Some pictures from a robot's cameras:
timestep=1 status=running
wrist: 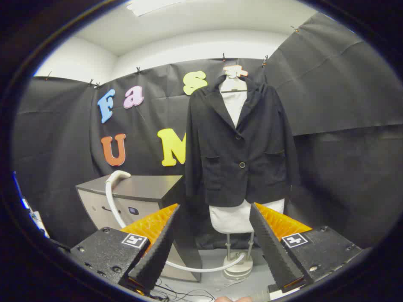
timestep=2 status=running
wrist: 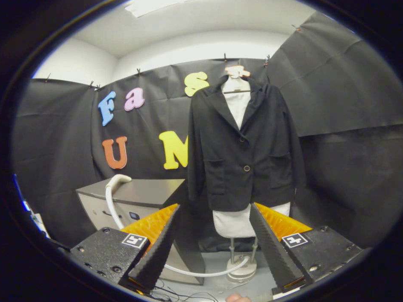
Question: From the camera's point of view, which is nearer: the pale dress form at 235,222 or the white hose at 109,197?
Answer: The nearer one is the white hose.

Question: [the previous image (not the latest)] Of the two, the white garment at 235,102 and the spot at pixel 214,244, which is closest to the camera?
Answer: The white garment at 235,102 is nearer.

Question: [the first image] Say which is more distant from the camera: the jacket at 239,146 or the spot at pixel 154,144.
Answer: I think the spot at pixel 154,144.

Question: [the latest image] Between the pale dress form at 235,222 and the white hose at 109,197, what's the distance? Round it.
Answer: The distance is about 50 cm.

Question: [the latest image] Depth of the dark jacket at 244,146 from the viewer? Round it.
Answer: I'd say 48 cm.

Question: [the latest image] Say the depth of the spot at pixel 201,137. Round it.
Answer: Roughly 53 cm.

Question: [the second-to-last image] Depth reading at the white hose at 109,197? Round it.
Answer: That's 39 cm.

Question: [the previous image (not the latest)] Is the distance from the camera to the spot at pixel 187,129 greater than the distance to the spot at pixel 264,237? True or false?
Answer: True.

